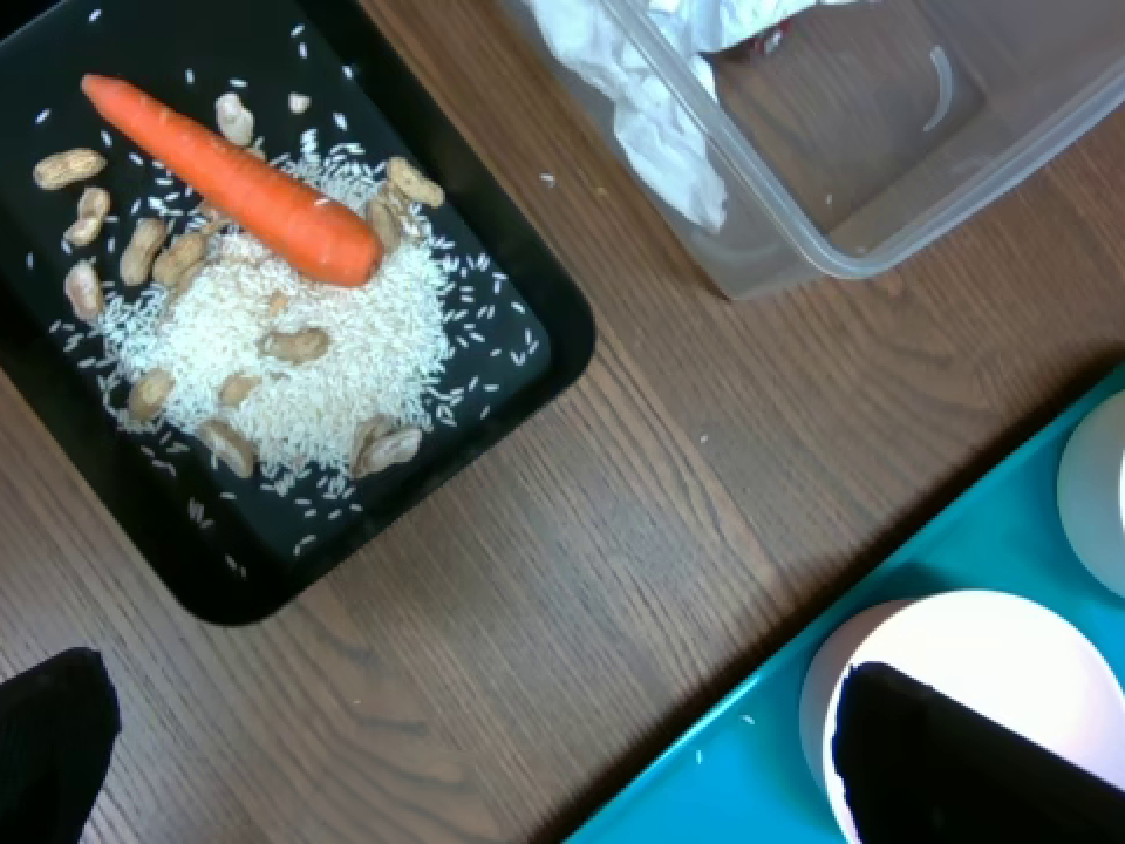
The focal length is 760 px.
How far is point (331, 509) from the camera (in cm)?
31.3
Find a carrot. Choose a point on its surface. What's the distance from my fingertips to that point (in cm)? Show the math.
Where the fingertips would meet: pixel (470, 693), depth ≈ 9.5 cm
Carrot: pixel (312, 230), depth ≈ 28.7 cm
Forward = object depth - fingertip depth = 28.7 - 9.5 = 19.2 cm
Right of the fingertips ≈ -6.1 cm
Down from the fingertips ≈ -10.6 cm
Total distance = sqrt(forward^2 + right^2 + down^2) = sqrt(19.2^2 + (-6.1)^2 + (-10.6)^2) = 22.8 cm
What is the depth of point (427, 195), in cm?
31.9
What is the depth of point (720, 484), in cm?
32.8
